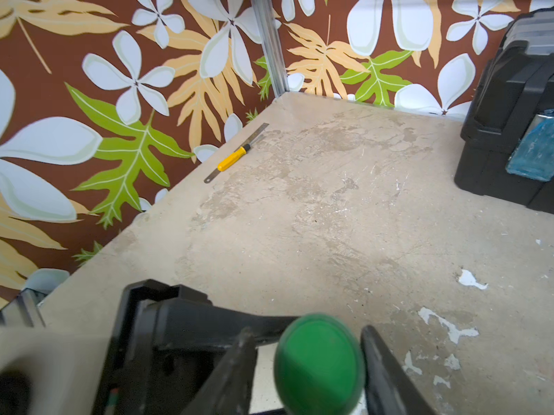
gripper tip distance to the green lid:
13 millimeters.
